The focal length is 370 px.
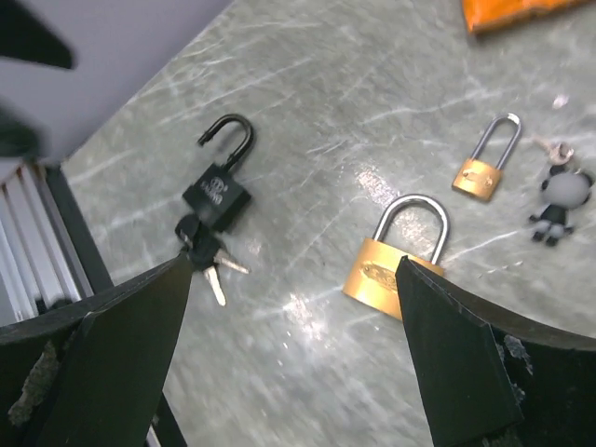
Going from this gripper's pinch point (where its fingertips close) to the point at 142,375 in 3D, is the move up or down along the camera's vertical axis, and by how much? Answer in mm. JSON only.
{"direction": "down", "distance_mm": 27}

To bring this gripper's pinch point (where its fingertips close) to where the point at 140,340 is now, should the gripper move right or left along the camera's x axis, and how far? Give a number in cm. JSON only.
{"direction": "left", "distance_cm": 4.2}

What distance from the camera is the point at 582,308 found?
25.7 centimetres

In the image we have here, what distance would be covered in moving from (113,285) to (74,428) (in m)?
0.358

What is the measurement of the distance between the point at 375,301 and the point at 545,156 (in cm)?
17.5

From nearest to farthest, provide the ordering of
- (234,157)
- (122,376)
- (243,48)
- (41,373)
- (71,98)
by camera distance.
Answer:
(41,373), (122,376), (234,157), (243,48), (71,98)

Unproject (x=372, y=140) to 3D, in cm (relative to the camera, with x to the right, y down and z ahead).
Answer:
(6.1, -7.4, 33.3)

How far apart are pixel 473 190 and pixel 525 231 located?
49 mm

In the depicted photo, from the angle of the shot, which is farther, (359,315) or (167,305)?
(359,315)

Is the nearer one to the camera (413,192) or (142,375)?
(142,375)

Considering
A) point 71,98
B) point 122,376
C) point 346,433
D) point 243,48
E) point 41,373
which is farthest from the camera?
point 71,98

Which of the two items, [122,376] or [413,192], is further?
[413,192]

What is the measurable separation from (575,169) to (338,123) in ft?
0.642

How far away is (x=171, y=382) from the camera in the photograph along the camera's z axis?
1.142ft

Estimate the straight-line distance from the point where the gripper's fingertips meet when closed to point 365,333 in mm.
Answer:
177

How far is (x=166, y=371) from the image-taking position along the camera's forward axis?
0.412 ft

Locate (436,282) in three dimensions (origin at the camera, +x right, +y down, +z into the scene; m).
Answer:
(0.040, 0.019, 0.111)

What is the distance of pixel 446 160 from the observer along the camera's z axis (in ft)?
1.012

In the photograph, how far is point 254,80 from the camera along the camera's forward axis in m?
0.389

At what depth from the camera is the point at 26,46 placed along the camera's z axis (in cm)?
20.0

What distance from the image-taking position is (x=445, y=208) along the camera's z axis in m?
0.302

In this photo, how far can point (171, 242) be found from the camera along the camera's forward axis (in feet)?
1.247

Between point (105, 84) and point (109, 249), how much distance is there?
0.200 meters

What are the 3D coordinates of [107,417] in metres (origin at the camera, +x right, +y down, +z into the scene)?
(-0.049, 0.048, 0.089)

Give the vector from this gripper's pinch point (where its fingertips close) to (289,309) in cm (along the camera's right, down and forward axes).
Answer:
(-0.9, 6.0, 17.6)

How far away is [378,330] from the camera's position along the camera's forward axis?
0.298 meters

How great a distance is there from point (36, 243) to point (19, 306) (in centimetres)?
7.6
